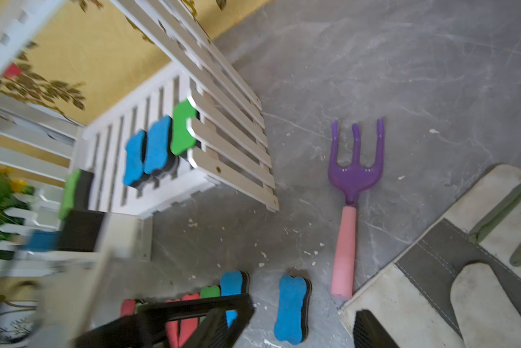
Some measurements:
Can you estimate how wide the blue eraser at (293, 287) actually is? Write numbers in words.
thirty-five millimetres
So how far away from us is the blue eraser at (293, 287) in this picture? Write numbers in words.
two hundred ninety-six millimetres
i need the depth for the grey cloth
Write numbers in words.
two hundred fifty-two millimetres
